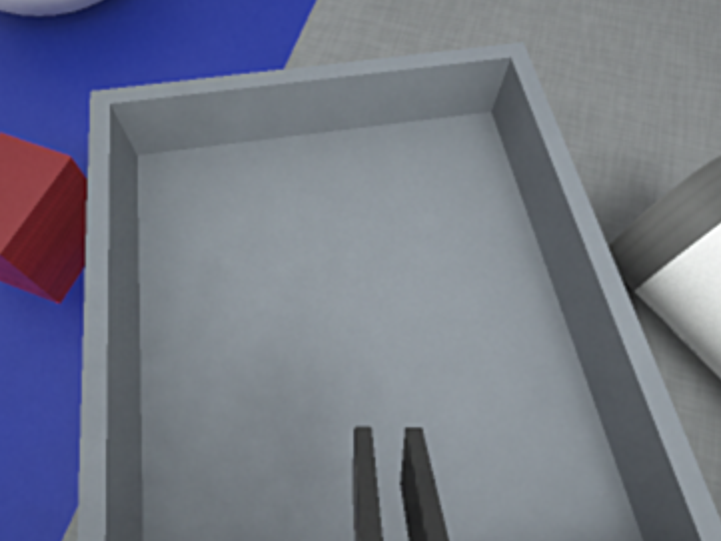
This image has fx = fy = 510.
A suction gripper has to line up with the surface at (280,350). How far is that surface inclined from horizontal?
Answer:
0°
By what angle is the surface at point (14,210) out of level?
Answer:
1°
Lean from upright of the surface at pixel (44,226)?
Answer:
0°
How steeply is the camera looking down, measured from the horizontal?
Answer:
62°
